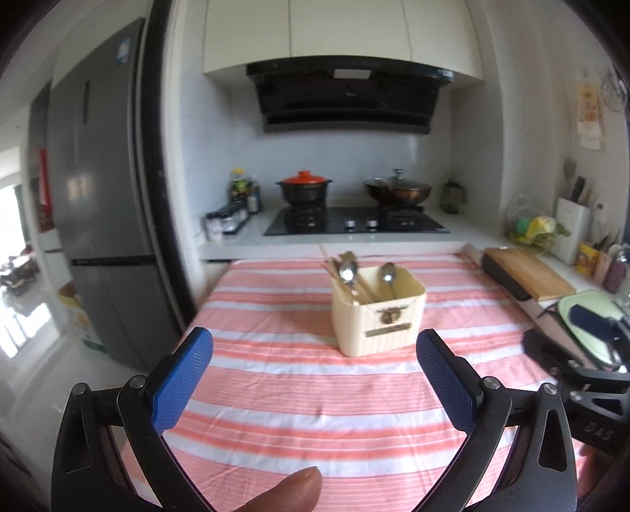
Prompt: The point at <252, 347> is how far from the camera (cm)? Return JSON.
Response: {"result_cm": 46.3}

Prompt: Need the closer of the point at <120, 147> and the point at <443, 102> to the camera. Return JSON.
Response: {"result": "point at <120, 147>"}

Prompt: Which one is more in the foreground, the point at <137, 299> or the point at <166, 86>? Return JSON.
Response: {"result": "point at <166, 86>"}

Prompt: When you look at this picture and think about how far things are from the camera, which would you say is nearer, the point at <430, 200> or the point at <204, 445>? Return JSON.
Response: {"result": "point at <204, 445>"}

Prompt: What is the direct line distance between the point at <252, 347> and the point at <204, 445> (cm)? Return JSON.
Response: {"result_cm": 23.0}

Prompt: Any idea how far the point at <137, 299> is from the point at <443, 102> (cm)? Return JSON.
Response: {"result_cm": 191.2}

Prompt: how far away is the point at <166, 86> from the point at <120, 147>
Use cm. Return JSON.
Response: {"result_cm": 29.6}

